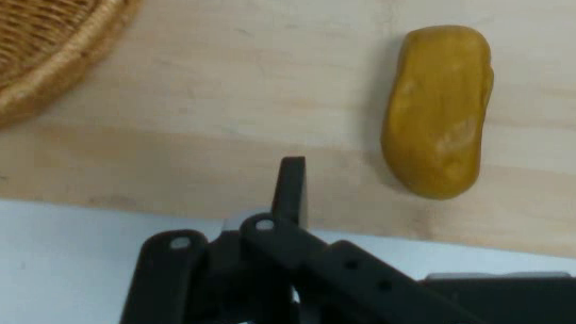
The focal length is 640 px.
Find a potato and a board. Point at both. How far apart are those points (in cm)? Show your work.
Potato: at (439, 110), depth ≈ 32.8 cm
Board: at (319, 4), depth ≈ 39.1 cm
Difference across the image ≈ 8.9 cm
Depth difference = 39.1 - 32.8 = 6.3 cm
Distance = sqrt(difference across the image^2 + depth difference^2) = sqrt(8.9^2 + 6.3^2) = 10.9 cm
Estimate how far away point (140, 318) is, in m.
0.106
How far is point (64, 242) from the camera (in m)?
0.361
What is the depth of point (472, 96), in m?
0.329
